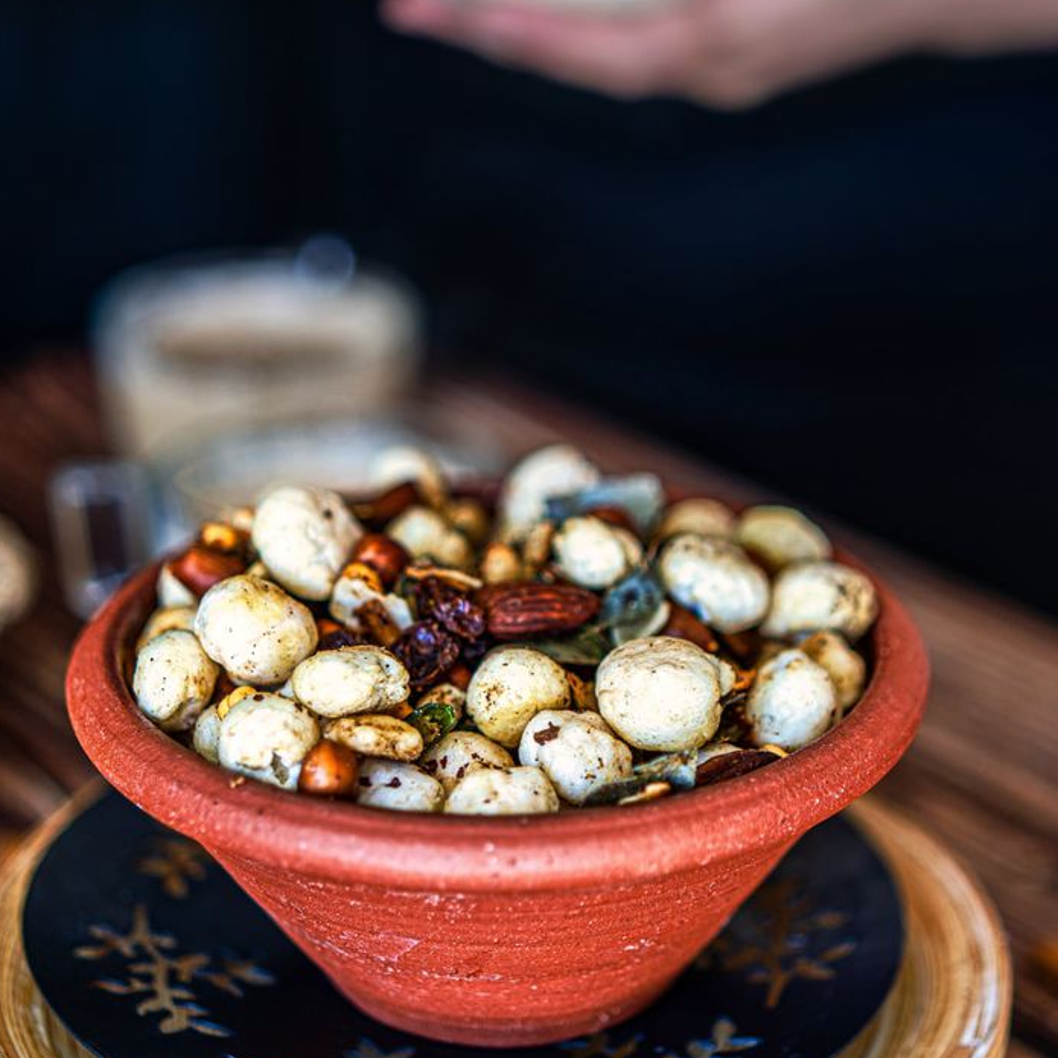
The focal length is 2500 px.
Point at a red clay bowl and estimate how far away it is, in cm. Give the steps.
Location: (492, 880)
Edges: (98, 771), (873, 784)
Span in the image = sqrt((873 - 98)^2 + (784 - 771)^2) = 775 px
Actual span ≈ 13.4 cm
Depth = focal length * actual span / span in the image = 2500 * 13.4 / 775 = 43.2 cm
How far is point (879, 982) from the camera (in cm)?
48.0
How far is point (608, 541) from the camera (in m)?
0.478
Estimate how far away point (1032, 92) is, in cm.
94.3
